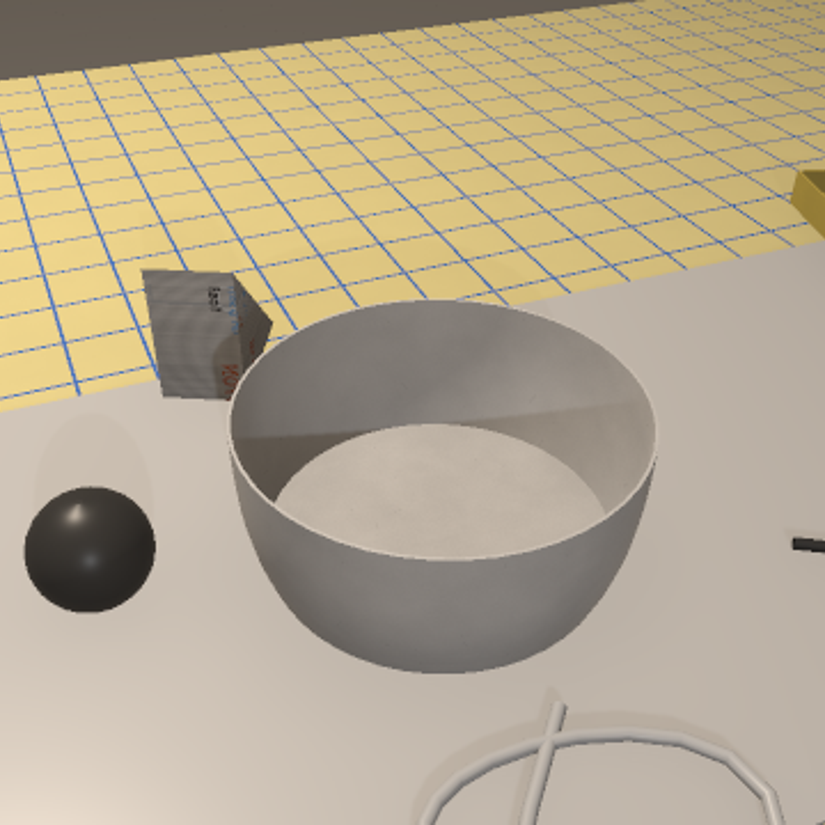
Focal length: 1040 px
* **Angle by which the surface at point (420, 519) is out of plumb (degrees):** 90°
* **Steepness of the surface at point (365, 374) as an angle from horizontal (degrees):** 83°
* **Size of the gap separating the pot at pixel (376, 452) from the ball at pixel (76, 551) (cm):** 3.5 cm
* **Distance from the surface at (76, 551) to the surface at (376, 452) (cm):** 15.1 cm
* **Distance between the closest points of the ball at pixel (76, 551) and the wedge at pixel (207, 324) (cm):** 10.9 cm
